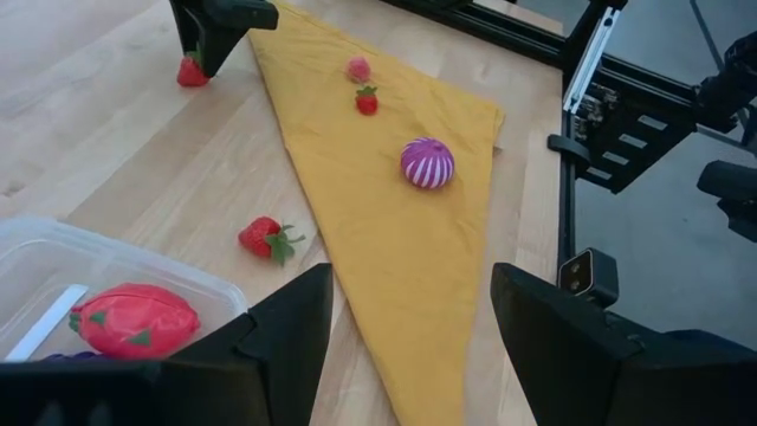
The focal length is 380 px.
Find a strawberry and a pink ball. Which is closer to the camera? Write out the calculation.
Strawberry: at (264, 238), depth: about 30.5 cm
Pink ball: at (427, 155), depth: about 37.7 cm
Depths: 30.5 < 37.7
Closer: strawberry
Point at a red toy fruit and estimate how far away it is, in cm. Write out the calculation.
Pixel: (135, 321)
Endpoints: (70, 317), (199, 325)
Apparent size = sqrt((199 - 70)^2 + (325 - 317)^2) = 129 px
True size: about 7.7 cm
Distance from the camera = focal length * true size / apparent size = 380 * 7.7 / 129 = 22.7 cm
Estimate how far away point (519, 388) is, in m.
0.304
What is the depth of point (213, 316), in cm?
25.2
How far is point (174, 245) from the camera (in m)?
0.311
